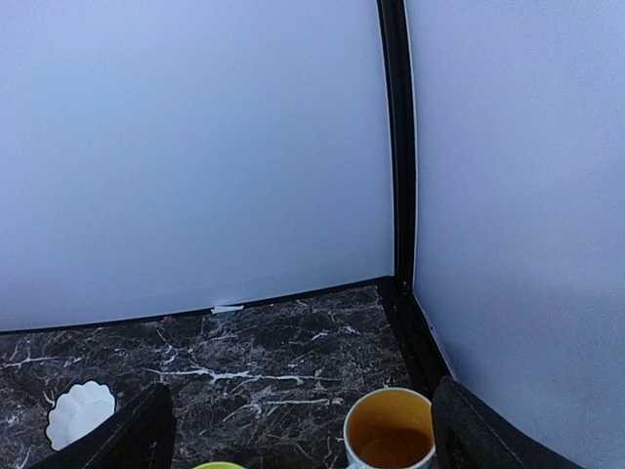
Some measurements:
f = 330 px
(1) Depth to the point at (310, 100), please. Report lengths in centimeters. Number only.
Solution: 45.8
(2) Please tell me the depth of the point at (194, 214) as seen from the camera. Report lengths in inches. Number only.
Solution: 20.9
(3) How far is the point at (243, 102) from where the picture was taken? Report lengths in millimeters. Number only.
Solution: 451
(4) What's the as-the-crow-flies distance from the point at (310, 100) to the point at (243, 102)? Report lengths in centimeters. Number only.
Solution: 9.6
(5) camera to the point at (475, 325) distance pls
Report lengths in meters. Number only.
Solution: 0.372
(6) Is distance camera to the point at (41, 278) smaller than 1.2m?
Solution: Yes
